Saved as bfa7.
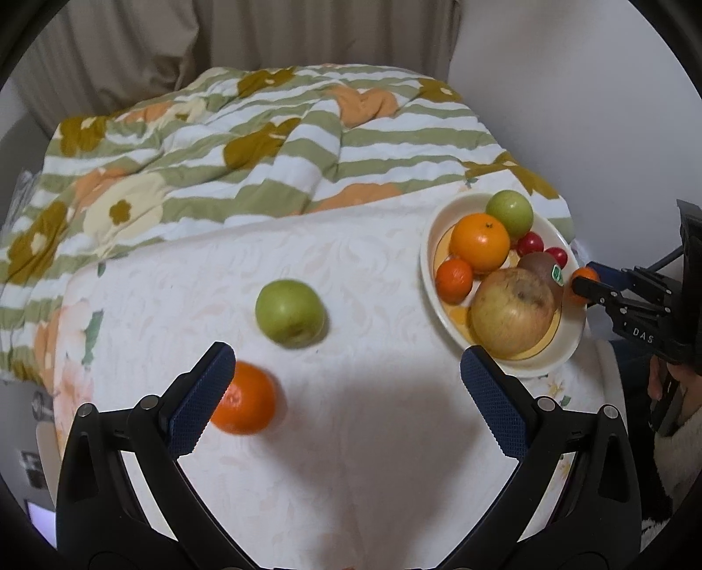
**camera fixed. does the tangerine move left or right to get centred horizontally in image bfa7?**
Right

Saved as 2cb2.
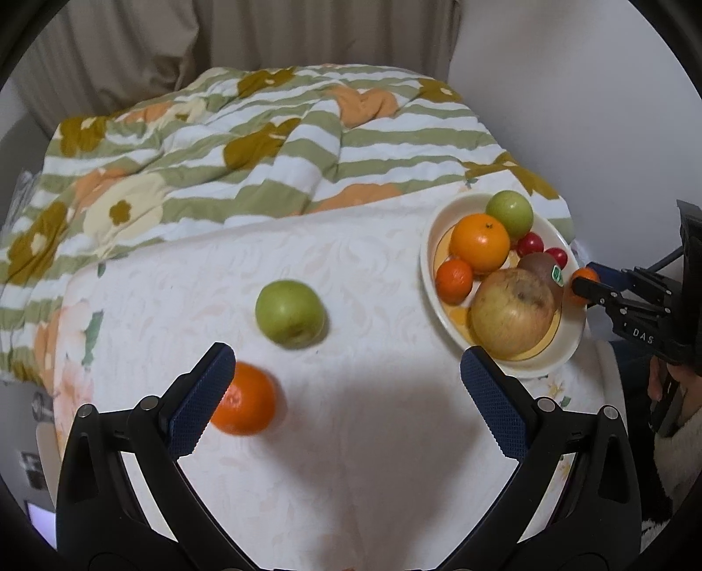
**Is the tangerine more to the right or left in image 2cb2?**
Left

